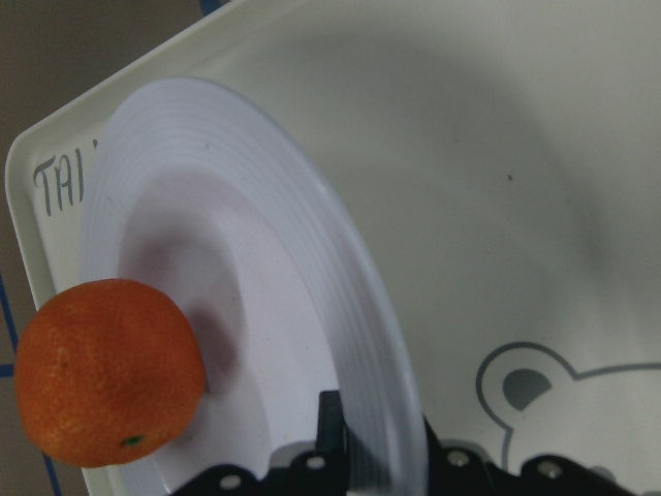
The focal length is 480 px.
Seen from the camera, of point <115, 222> and point <499, 159> the further one is point <115, 222>.
The distance between the lens and point <124, 454> is 169 mm.
The Euclidean distance from point <115, 222> to point <489, 333> measures 155 mm.
As far as I can tell, point <130, 188> is 183 mm from the camera.
